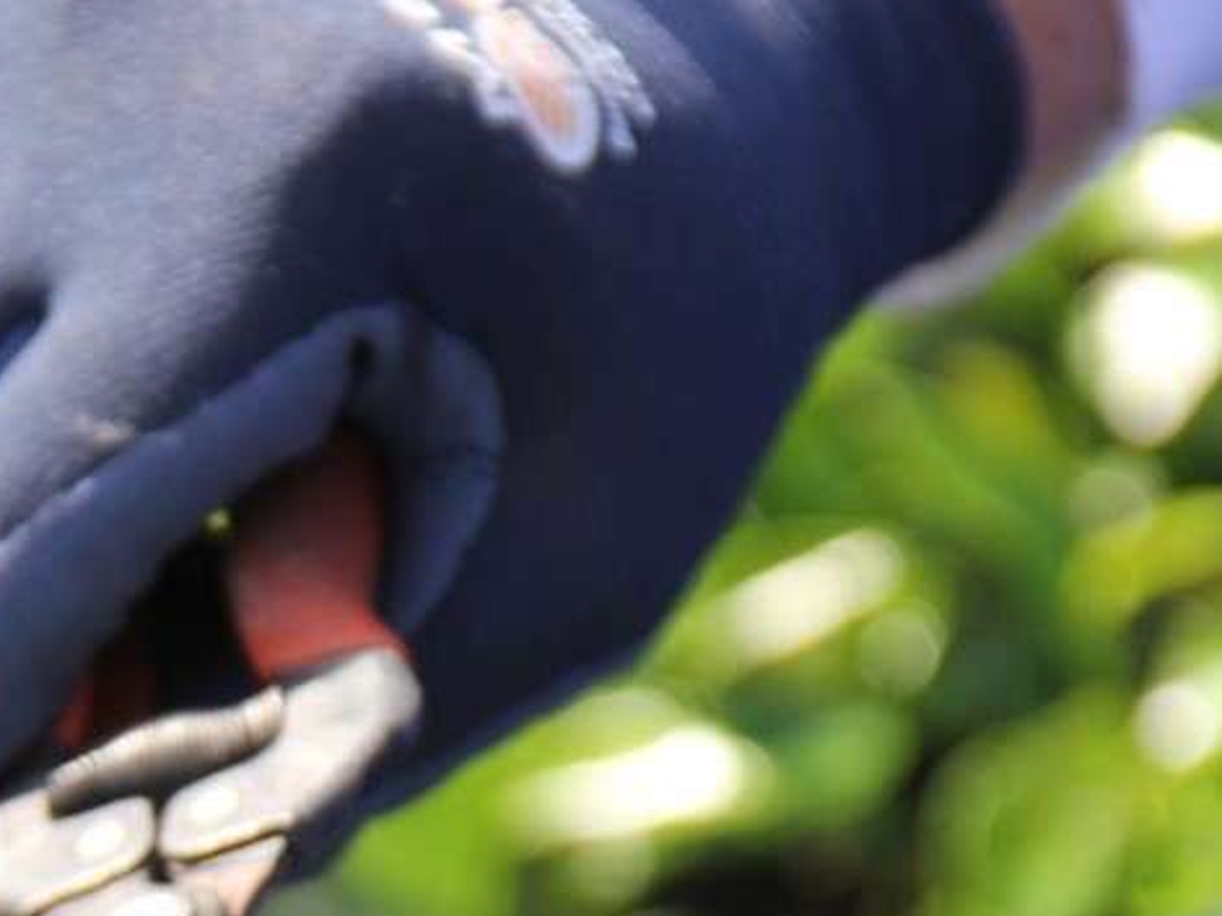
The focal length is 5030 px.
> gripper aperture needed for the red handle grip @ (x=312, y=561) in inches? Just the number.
0.8
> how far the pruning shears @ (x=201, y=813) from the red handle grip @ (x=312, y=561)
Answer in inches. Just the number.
3.4
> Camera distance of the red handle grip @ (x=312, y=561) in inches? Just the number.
26.3
